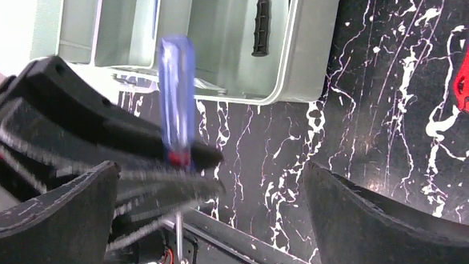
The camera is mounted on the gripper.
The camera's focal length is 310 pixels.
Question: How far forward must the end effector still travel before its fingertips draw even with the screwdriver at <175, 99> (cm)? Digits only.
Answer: 3.6

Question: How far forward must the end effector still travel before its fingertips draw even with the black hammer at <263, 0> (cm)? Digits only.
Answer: 33.5

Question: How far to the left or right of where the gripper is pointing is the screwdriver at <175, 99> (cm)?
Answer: left: 1.9

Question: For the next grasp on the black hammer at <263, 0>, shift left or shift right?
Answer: right

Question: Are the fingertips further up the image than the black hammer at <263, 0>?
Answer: no

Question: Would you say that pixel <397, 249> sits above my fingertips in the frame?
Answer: no

